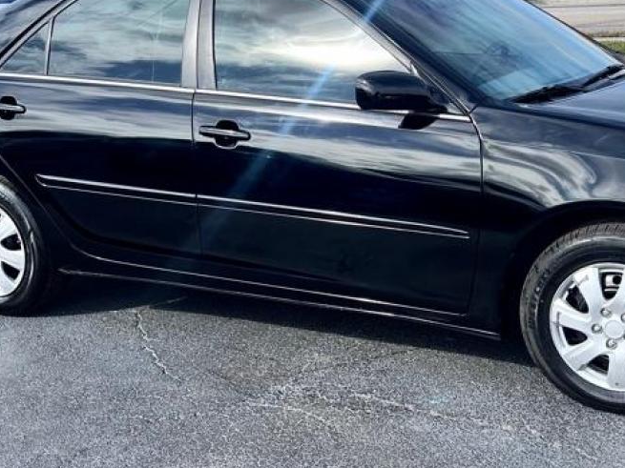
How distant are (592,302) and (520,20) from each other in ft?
5.39

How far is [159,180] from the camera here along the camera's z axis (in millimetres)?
4334

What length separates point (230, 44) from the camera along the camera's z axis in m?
4.22

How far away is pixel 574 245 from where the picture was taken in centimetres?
348

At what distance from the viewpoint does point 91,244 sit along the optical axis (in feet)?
15.3

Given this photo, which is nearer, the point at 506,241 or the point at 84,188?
the point at 506,241

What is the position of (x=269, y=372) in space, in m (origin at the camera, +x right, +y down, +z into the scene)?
(-0.17, 0.55, 4.13)

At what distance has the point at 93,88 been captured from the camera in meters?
4.50

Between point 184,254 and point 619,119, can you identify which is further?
point 184,254

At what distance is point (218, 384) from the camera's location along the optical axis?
405 cm

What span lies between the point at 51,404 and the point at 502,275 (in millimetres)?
1752

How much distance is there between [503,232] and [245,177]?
1078 millimetres

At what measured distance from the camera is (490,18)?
175 inches

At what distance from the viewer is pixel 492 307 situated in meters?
3.73

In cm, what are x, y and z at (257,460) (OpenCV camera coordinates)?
(-18, 74, 344)

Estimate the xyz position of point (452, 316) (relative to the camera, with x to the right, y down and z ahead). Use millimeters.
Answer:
(522, 308, 3833)

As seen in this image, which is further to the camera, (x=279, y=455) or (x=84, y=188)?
(x=84, y=188)

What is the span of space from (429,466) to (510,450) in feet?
0.91

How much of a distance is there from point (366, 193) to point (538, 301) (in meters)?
0.74

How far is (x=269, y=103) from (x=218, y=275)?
78 centimetres

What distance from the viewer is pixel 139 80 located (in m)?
4.40
